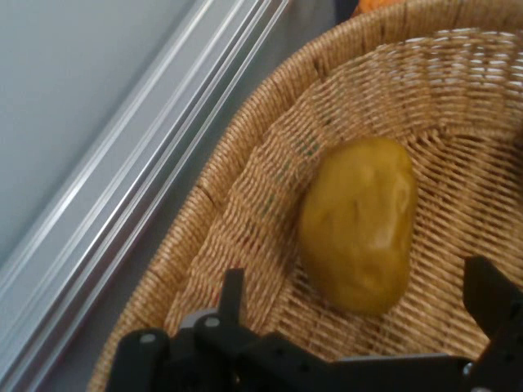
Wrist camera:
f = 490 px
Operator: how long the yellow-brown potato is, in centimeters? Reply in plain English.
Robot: Around 9.1 cm long.
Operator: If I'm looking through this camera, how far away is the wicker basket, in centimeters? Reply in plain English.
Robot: It's roughly 26.6 cm from the lens.
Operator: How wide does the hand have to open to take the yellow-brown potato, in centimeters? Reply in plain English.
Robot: 5.6 cm wide.
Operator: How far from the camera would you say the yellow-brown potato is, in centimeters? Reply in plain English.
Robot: It's roughly 24.1 cm from the lens.
